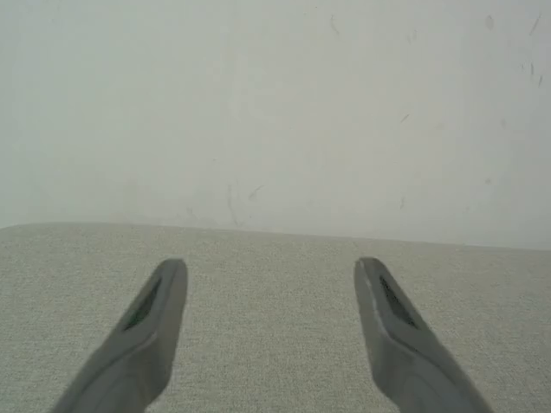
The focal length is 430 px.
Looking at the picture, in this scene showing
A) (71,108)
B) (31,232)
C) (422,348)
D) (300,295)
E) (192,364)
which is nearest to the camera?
(422,348)

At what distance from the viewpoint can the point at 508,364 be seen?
297mm

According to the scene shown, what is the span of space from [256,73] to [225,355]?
38.8 centimetres

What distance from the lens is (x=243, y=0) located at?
52.7 cm

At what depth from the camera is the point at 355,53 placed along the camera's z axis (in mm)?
560

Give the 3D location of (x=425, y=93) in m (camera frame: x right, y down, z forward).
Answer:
(0.208, -0.157, 0.587)

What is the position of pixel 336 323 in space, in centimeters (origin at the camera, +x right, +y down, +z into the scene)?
(4.7, 9.2, 33.3)

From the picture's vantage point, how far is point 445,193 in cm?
65.8

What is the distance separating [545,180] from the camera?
2.152ft

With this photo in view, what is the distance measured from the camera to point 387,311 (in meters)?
0.09

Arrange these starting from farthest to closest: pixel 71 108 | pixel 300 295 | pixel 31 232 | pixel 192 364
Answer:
1. pixel 71 108
2. pixel 31 232
3. pixel 300 295
4. pixel 192 364

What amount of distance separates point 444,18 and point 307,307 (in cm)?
42.6

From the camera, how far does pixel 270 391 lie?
272 millimetres

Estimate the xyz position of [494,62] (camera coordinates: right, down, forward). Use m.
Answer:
(0.298, -0.197, 0.571)

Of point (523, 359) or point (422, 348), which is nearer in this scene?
point (422, 348)

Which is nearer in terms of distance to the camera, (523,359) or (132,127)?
(523,359)

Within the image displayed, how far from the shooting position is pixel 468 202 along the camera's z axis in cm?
66.7

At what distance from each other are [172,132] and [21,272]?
10.84 inches

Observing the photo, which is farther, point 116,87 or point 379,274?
point 116,87

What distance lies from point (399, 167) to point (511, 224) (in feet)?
0.75

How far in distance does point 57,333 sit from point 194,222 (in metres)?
0.35

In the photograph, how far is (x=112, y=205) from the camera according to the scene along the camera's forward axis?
25.55 inches

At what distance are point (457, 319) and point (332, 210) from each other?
0.34m
